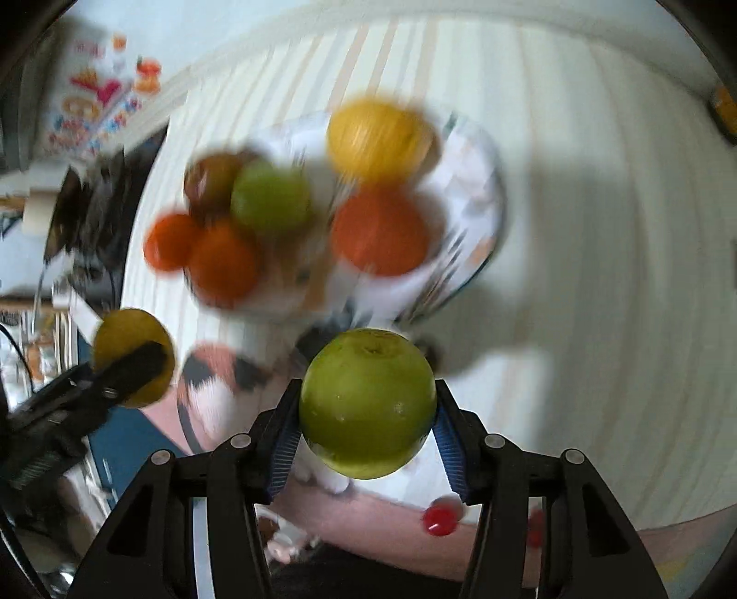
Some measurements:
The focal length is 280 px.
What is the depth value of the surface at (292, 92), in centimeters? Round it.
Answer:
24 centimeters
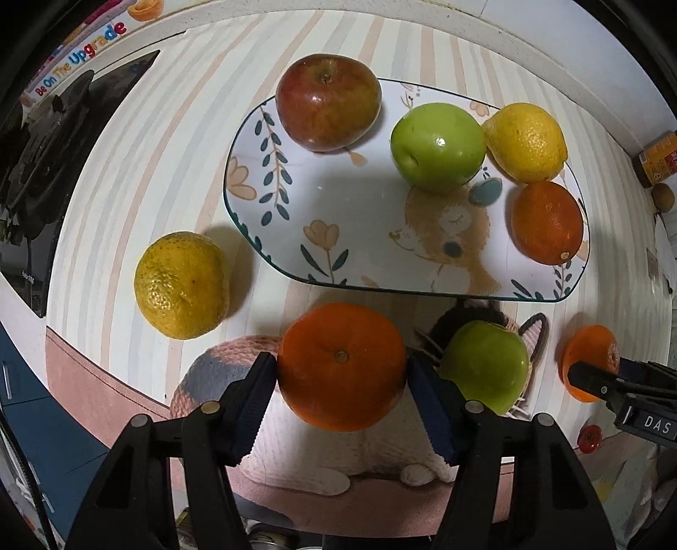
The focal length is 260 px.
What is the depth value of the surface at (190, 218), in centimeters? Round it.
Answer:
16 centimeters
